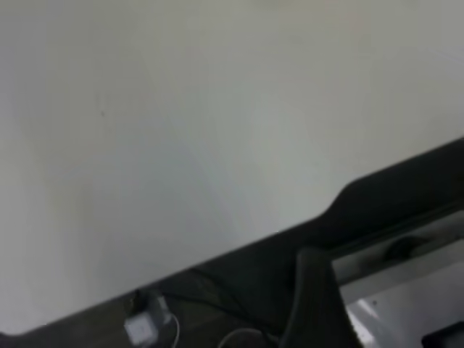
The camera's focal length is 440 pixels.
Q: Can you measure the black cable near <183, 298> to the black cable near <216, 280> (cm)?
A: 12.7 centimetres
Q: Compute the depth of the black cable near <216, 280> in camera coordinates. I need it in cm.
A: 153.2 centimetres
